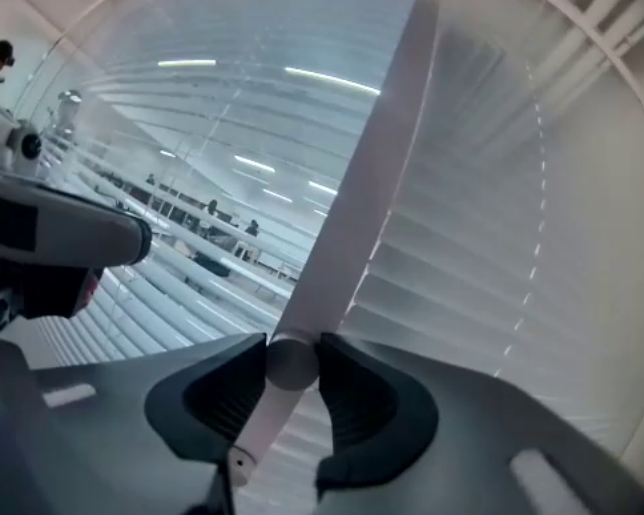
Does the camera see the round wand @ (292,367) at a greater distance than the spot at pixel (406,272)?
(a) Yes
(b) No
(b)
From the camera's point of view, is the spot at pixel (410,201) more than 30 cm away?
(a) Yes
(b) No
(b)
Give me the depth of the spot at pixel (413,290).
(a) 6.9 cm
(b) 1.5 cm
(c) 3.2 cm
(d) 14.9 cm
(d)
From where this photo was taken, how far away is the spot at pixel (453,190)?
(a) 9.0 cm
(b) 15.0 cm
(b)
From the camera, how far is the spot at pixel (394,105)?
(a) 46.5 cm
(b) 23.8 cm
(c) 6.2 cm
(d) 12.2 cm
(d)
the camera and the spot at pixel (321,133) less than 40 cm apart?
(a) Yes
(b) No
(a)
